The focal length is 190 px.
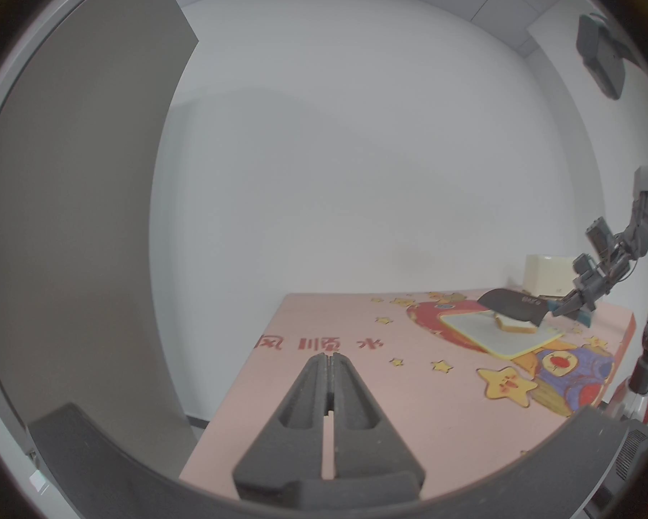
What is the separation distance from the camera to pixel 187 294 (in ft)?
1.524

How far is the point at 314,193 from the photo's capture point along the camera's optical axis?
1.569ft

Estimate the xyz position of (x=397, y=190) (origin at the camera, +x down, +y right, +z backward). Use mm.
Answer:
(-191, 202, -484)

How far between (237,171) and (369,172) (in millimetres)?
358

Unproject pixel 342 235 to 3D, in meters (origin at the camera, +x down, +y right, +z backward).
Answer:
(-0.063, 0.048, -0.494)

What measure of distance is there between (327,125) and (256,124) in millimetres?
201

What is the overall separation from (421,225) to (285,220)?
0.378m

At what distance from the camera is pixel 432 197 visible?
1.609 feet

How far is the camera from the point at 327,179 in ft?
1.564

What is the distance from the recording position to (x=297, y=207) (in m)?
0.479

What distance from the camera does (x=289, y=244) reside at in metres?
0.487

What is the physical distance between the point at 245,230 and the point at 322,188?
0.760ft

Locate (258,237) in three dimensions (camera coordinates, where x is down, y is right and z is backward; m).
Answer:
(-0.057, -0.171, -0.474)

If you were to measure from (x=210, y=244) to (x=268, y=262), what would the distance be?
172mm

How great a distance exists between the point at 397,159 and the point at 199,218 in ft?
1.926

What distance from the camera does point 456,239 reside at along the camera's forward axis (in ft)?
1.652

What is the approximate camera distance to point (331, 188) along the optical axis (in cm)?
48.0

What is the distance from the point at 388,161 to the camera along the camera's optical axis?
48.0 cm
